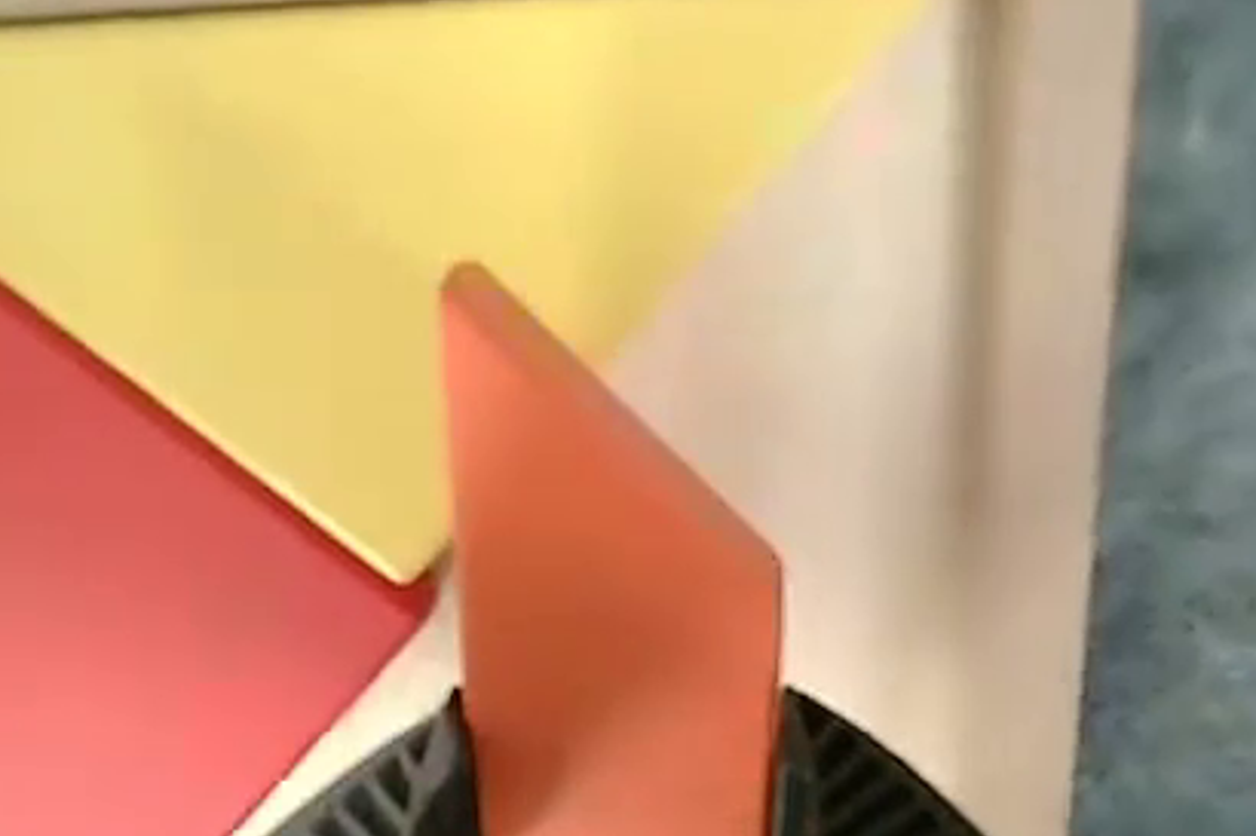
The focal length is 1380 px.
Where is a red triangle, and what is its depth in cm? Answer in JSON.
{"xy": [139, 632], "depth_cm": 13.1}
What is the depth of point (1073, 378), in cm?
12.0
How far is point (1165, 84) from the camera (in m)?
0.118
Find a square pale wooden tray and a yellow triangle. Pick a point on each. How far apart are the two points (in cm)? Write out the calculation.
Square pale wooden tray: at (914, 286), depth: about 12.3 cm
Yellow triangle: at (234, 200), depth: about 11.4 cm
Difference in the image plane: about 5.8 cm
Depth difference = 12.3 - 11.4 = 0.9 cm
Distance = sqrt(difference in the image plane^2 + depth difference^2) = sqrt(5.8^2 + 0.9^2) = 5.9 cm
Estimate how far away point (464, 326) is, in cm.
9.8
